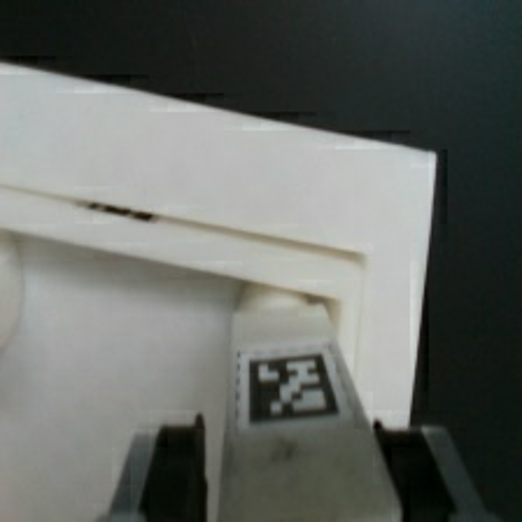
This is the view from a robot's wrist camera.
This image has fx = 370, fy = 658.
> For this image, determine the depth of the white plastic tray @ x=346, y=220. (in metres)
0.119 m
